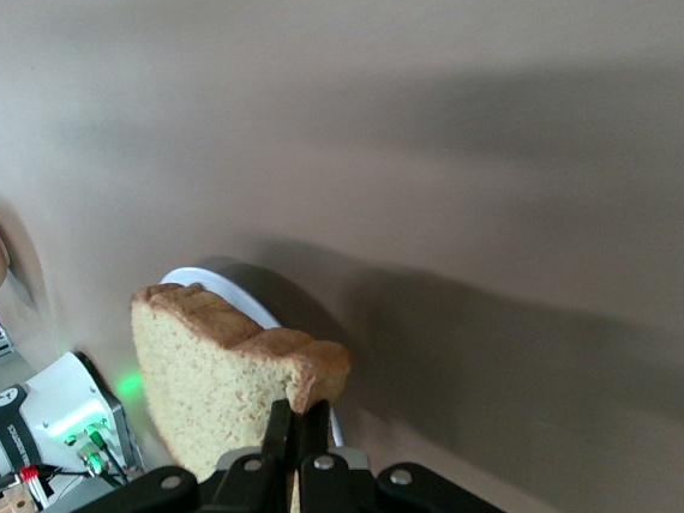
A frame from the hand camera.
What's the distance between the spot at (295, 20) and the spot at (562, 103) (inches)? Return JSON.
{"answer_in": 6}
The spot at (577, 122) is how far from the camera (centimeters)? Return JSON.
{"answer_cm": 18}
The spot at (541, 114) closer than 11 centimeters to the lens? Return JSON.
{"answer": false}
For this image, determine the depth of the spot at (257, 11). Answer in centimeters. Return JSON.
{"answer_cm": 26}
